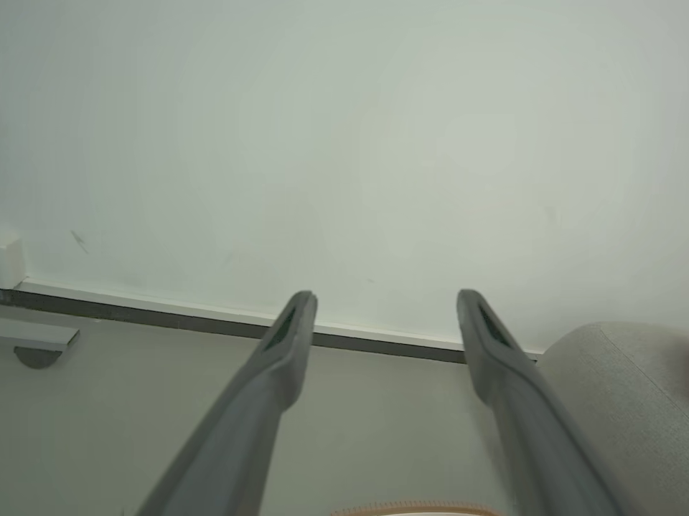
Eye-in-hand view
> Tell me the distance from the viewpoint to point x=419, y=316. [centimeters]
Its depth is about 79.7 cm.
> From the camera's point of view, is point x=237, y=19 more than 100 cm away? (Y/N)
N
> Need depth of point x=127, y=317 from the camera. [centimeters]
74.0 cm, roughly.
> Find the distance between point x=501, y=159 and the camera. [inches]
Somewhere near 25.2 in.
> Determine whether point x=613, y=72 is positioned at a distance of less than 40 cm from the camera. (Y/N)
N
